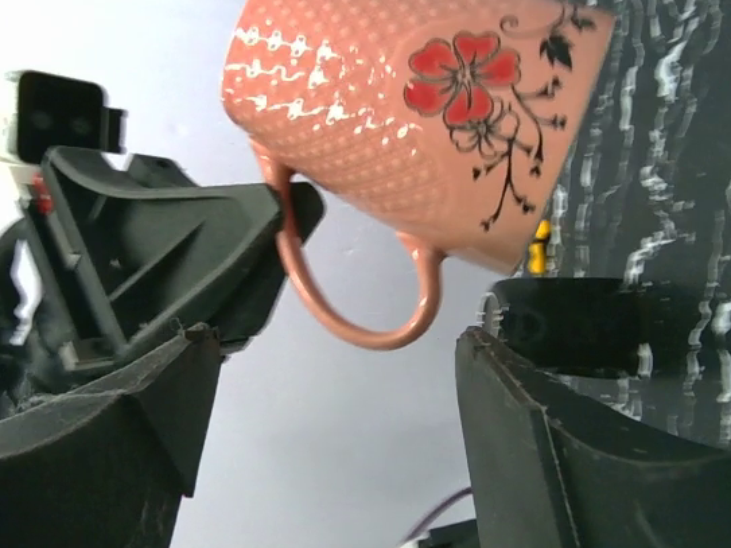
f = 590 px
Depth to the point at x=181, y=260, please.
8.3 inches
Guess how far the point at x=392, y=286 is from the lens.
28.4 inches
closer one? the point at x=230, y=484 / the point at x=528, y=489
the point at x=528, y=489
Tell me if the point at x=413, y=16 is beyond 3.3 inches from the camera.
yes
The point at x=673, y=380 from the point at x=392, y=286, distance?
14.3 inches
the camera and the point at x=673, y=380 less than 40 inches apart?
yes
